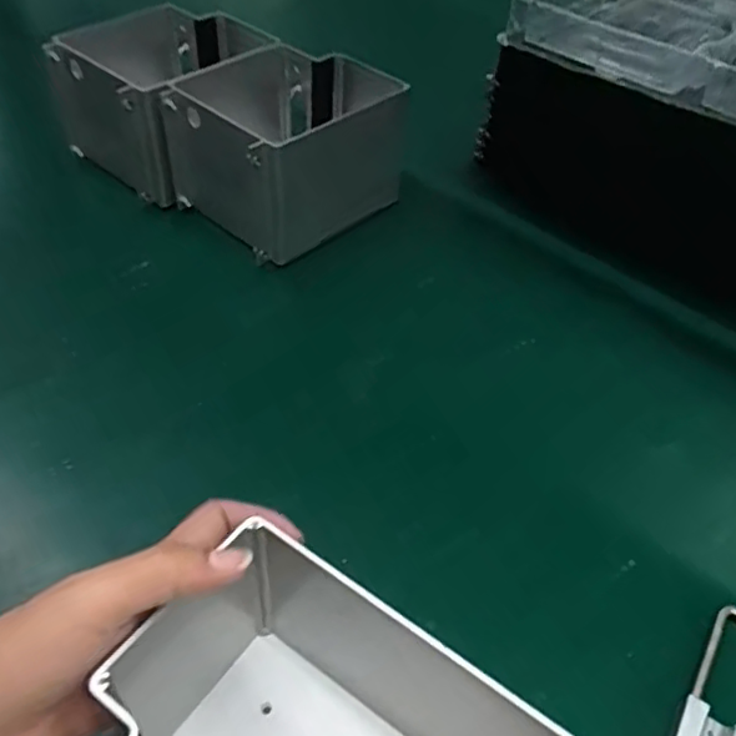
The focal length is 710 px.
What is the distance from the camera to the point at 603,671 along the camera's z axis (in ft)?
1.206

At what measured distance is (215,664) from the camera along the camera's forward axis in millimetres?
346

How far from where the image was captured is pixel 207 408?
2.344 feet

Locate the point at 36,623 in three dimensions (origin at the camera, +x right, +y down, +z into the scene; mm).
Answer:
(-114, 88, 244)

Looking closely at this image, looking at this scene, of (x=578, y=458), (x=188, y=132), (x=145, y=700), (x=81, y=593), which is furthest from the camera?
(x=188, y=132)

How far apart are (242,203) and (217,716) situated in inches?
14.89

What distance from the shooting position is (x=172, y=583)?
25.2 cm

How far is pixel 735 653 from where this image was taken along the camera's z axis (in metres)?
0.370

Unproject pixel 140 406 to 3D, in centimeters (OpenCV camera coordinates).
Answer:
(-21.8, 3.6, 67.8)

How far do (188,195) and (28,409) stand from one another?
0.775 feet

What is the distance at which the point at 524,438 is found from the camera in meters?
0.458

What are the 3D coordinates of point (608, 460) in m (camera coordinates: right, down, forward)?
(0.155, 0.060, 0.457)

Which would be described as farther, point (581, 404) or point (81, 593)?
point (581, 404)

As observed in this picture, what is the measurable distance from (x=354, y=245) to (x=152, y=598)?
1.505 ft

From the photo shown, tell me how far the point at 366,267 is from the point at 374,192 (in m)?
0.099

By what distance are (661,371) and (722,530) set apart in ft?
0.396

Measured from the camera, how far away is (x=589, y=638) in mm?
378

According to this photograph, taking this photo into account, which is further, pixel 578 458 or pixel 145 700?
pixel 578 458

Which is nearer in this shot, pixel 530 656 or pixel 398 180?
pixel 530 656

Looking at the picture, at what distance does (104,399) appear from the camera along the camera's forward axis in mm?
653

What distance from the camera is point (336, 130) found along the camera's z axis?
532mm

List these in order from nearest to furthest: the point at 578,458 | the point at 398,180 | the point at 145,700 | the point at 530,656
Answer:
1. the point at 145,700
2. the point at 530,656
3. the point at 578,458
4. the point at 398,180

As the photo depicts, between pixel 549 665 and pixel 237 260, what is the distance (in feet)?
1.289
